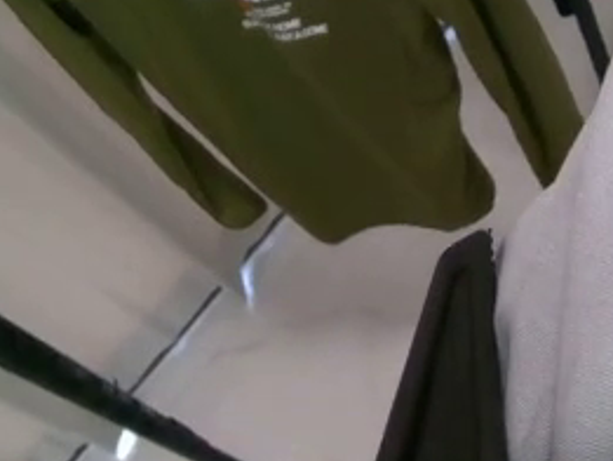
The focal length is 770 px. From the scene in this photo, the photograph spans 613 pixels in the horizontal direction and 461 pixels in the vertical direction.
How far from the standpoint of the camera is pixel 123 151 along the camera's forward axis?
5.150ft

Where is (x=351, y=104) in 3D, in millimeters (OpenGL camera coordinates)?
(49, 128, -797)

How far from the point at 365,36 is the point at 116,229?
1.007m

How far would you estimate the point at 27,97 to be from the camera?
143.5 cm

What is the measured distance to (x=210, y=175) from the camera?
943 millimetres

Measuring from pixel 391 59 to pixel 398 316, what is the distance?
0.788 meters

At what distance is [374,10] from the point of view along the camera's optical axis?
69.7cm

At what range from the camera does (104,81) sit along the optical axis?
83.4cm

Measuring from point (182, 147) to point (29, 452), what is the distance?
100.4 cm

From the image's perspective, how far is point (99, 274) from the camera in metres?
1.631

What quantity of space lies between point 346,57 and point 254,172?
0.680ft

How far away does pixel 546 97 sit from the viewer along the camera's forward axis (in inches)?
29.16

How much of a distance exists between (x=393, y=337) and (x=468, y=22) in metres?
0.850

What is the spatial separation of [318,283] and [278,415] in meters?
0.294

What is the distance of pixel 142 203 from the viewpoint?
64.02 inches

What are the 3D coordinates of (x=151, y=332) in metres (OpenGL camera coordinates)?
(-0.327, -0.226, -1.732)

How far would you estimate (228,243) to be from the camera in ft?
5.781

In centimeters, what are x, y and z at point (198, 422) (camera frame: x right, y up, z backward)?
(-21.0, -38.8, -157.5)
